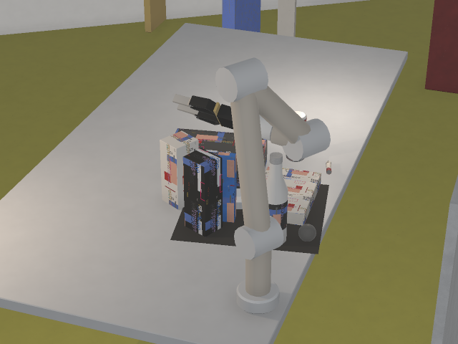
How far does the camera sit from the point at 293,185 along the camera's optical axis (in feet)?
8.218

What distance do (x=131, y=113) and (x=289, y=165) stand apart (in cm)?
56.1

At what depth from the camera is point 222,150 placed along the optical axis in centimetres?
256.9

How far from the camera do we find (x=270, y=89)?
1.955 metres

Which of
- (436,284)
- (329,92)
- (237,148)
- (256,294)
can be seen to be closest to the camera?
(237,148)

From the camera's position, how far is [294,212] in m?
2.395

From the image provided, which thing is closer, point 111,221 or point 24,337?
point 111,221

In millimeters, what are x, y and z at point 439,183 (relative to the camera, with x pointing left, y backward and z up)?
(-890, -4117, -47)

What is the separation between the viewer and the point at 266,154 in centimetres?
266.1

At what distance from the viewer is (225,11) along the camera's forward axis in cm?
483.7

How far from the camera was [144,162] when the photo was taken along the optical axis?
268.3cm

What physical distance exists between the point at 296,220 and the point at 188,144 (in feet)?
1.072

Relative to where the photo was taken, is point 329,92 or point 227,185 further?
point 329,92

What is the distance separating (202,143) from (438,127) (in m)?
2.225

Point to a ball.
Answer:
[307,232]

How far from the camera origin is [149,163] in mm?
2676

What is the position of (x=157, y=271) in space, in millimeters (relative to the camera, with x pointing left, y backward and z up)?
(166, -2240, -230)

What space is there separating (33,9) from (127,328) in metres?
3.776
